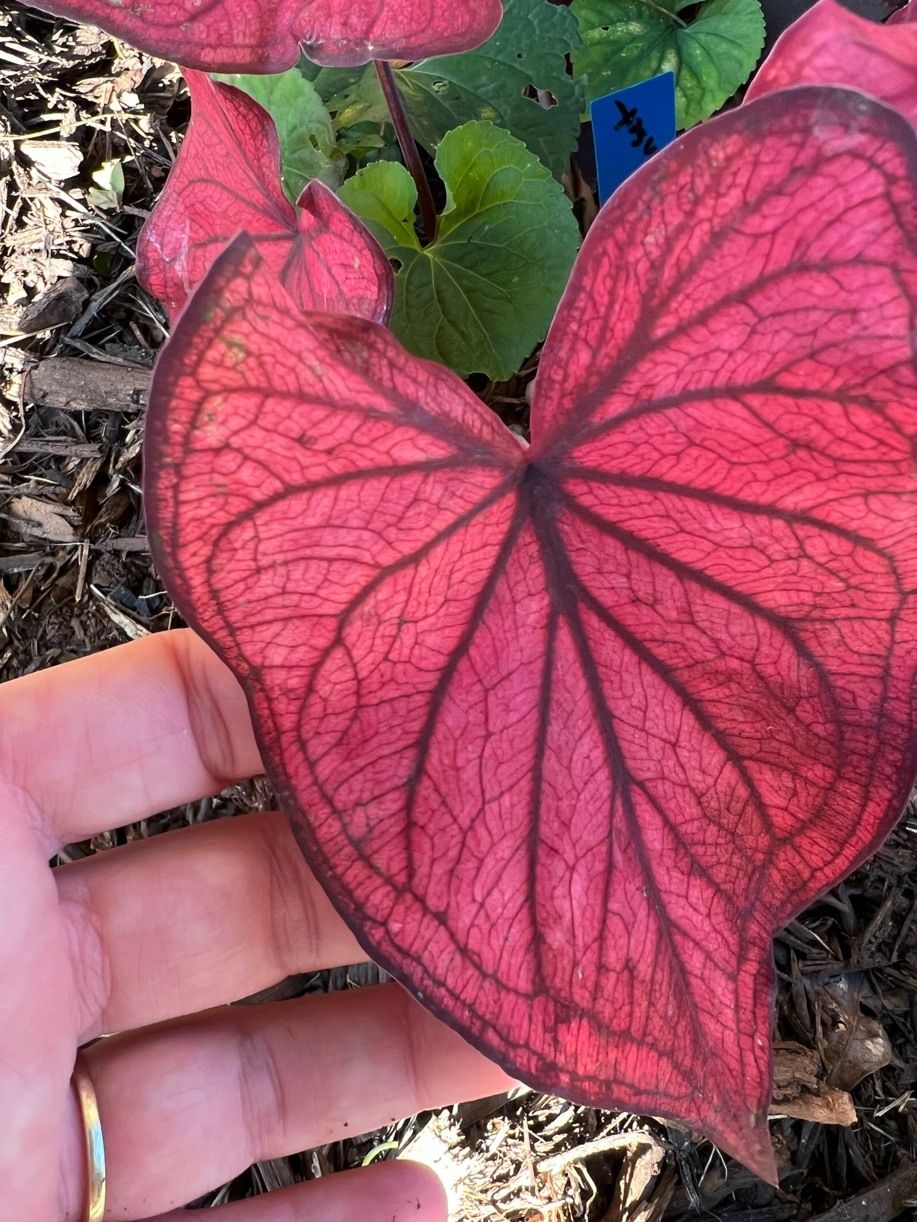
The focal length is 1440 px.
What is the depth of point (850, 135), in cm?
23.1
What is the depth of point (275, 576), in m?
0.25
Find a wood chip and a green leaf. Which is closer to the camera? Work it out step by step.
Wood chip: at (87, 385), depth ≈ 44.9 cm
Green leaf: at (474, 252), depth ≈ 38.0 cm
Comparison: 38.0 < 44.9
Closer: green leaf
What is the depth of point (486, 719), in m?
0.27
